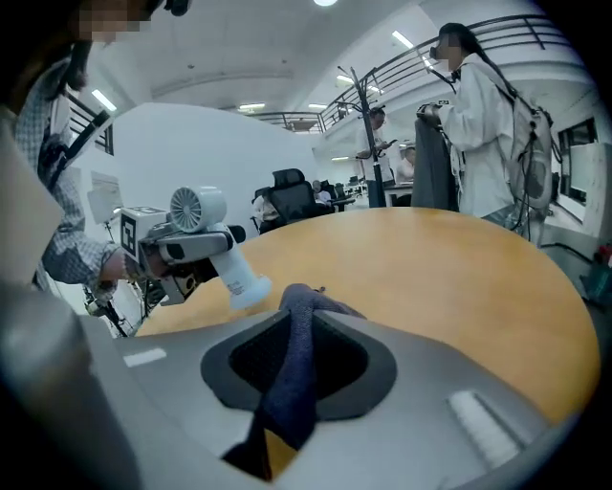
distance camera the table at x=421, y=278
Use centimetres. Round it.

Roughly 19 centimetres.

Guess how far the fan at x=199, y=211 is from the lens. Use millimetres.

About 149 millimetres from the camera.

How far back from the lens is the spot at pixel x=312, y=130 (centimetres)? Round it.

About 427 centimetres from the camera.

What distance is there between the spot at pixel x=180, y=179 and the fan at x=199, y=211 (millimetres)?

roughly 2609 millimetres

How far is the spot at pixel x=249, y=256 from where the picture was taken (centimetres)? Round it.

That's 48 centimetres.

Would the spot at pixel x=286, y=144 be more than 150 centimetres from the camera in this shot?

Yes

